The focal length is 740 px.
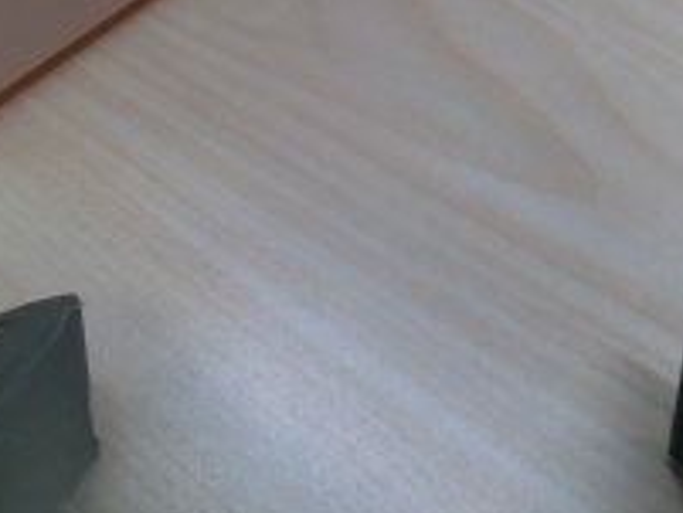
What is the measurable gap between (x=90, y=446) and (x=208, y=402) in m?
0.018

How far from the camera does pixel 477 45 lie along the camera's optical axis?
0.472 ft

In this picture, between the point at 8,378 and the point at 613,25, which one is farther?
the point at 613,25

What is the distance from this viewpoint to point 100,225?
4.77 inches

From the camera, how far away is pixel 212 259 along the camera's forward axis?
118 millimetres

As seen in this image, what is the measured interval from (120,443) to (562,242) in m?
0.075

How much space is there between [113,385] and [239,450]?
0.070 ft

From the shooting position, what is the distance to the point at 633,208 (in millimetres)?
125

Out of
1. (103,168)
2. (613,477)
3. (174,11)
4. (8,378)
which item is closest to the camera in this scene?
(8,378)

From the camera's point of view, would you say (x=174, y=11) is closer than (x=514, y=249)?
No

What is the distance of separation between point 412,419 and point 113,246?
2.17 inches

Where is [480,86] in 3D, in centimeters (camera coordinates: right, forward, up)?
(2.5, 13.9, 3.1)

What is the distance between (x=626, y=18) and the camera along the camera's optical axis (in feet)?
0.488

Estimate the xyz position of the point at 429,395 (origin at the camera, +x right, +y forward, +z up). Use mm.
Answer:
(13, 107, -20)

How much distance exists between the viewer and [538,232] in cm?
12.2

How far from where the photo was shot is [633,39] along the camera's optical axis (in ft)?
0.479

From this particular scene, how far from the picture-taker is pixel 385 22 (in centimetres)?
14.7

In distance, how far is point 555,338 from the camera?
11.2 cm

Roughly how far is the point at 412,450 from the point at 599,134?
0.067 m

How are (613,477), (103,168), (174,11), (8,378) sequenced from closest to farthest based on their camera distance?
(8,378) → (613,477) → (103,168) → (174,11)

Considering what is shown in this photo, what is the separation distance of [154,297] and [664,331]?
7.8cm

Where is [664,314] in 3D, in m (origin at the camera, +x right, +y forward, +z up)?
(0.049, 0.115, -0.009)

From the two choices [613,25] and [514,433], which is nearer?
[514,433]
